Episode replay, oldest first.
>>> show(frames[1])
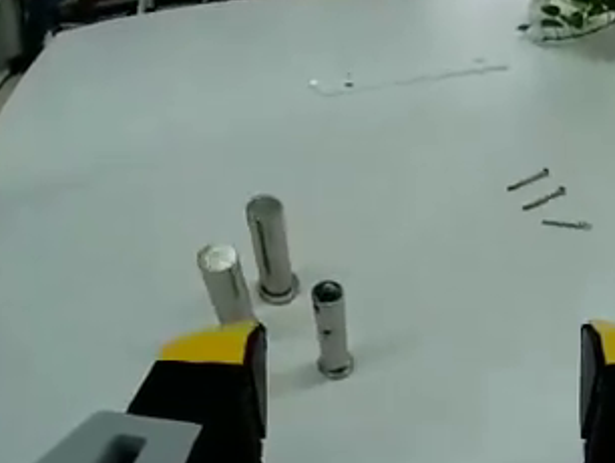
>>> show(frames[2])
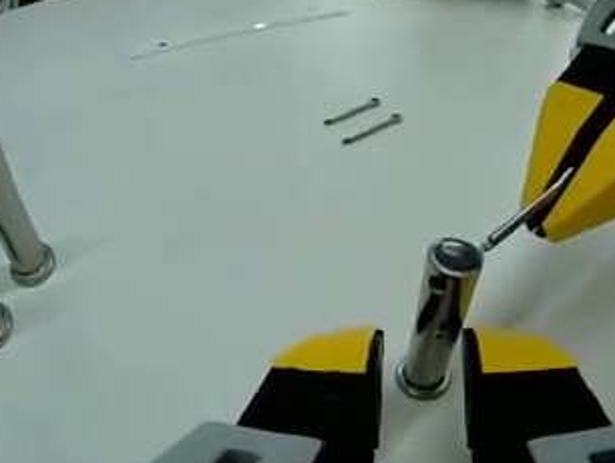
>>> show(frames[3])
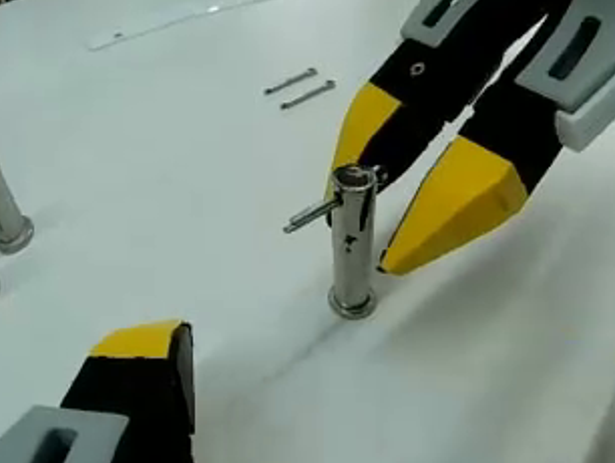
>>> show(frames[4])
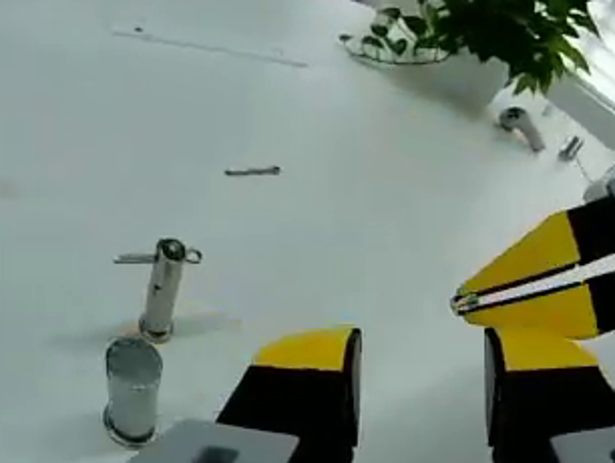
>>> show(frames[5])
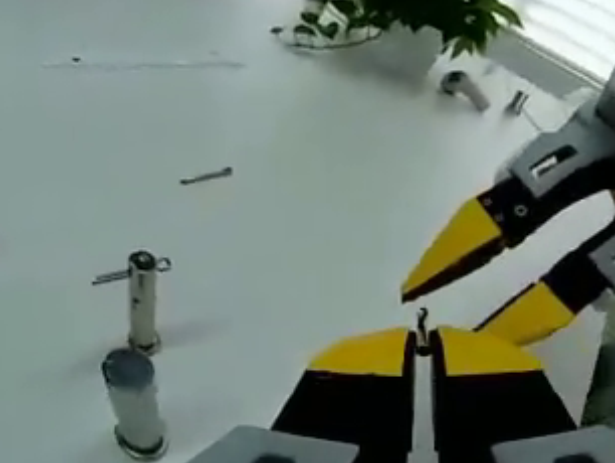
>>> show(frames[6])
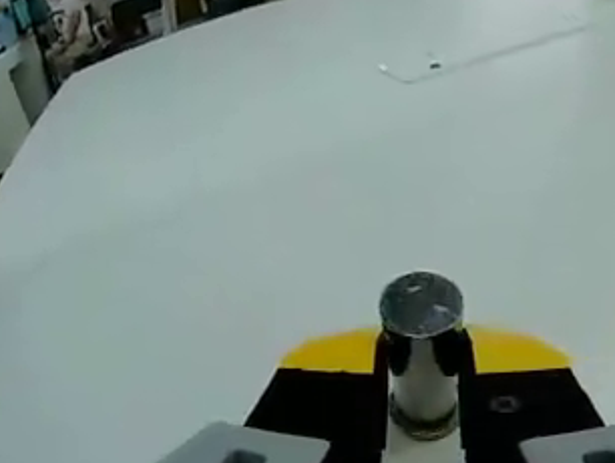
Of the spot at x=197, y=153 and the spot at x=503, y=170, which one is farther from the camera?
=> spot at x=197, y=153
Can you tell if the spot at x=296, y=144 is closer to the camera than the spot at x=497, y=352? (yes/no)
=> no
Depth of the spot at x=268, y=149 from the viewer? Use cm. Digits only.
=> 30.3
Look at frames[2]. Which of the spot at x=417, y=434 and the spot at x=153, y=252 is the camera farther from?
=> spot at x=153, y=252
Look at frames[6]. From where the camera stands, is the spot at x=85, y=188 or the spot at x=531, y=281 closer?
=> spot at x=531, y=281
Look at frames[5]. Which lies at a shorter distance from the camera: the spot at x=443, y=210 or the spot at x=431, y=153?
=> spot at x=443, y=210
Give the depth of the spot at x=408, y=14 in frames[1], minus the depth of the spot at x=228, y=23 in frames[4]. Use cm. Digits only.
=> 18.1
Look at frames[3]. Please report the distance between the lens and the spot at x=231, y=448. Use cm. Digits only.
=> 12.8
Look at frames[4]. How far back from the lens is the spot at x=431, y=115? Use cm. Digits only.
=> 66.1
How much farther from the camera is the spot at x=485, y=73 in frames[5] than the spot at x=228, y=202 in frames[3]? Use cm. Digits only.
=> 105.6
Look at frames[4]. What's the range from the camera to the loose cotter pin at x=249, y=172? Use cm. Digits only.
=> 34.3
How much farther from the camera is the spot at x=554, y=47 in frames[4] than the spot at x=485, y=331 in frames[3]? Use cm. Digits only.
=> 52.0
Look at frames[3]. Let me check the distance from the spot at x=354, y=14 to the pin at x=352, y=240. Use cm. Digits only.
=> 40.1
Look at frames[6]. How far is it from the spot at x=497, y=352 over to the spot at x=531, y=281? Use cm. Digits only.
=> 9.3
